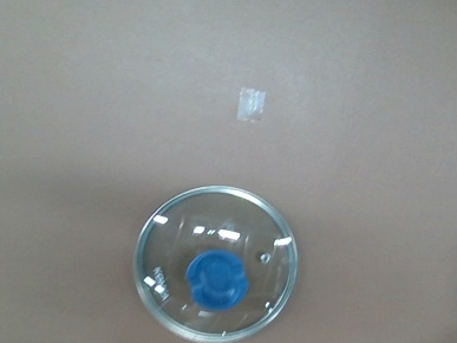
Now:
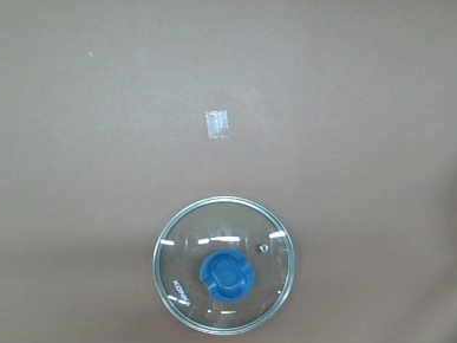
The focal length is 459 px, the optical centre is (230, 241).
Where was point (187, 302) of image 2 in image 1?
[164, 291]
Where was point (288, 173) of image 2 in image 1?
[315, 181]
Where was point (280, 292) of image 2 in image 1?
[269, 308]
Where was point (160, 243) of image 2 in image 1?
[152, 220]
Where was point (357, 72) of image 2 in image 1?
[423, 89]
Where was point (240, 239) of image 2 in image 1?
[240, 237]
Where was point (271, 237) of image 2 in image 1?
[275, 244]
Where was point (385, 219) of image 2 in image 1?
[406, 260]
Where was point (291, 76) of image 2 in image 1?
[348, 72]
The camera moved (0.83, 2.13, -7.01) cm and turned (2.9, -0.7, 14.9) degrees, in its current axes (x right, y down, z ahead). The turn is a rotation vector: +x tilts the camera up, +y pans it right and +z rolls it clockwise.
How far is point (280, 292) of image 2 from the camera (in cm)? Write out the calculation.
Same point in image 1: (269, 308)
Lens distortion: small
With the camera's turn undone = (269, 308) rotated by (-2.9, 0.7, -14.9) degrees = (294, 319)
Parallax in y = 319 - 292 = 27 px
Pixels from centre = 319 - 241 = 78 px
Depth = (focal length * move down - pixels from centre * move ahead) / parallax = (459 * 2.13 - 78 * (-7.01)) / 27 = (977.67 - (-546.78)) / 27 = 1524.45 / 27 = 56.5 cm
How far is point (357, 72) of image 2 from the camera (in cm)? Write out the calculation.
Same point in image 1: (423, 89)
Lens distortion: small
With the camera's turn undone = (423, 89) rotated by (-2.9, 0.7, -14.9) degrees = (384, 69)
Parallax in x = 384 - 357 = 27 px
Pixels from centre = 384 - 230 = 154 px
Depth = (focal length * move right - pixels from centre * move ahead) / parallax = (459 * 0.83 - 154 * (-7.01)) / 27 = (380.97 - (-1079.54)) / 27 = 1460.51 / 27 = 54.1 cm
